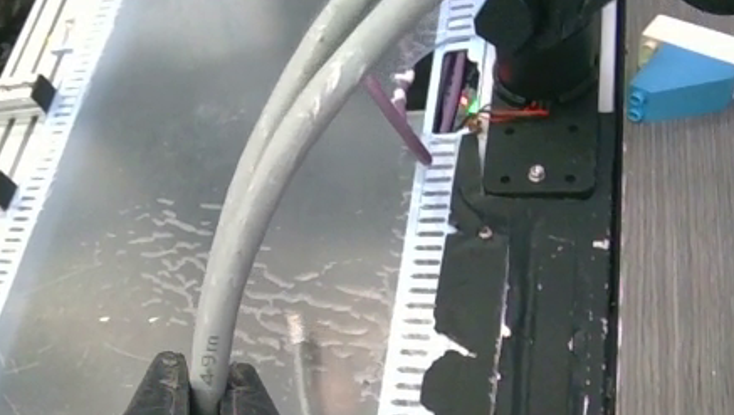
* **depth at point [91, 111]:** 674 millimeters.
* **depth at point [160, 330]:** 521 millimeters.
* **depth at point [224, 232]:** 114 millimeters.
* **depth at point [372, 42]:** 112 millimeters.
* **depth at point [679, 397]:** 427 millimeters.
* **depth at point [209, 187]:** 584 millimeters.
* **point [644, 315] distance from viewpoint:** 457 millimeters.
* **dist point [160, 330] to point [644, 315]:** 320 millimeters.
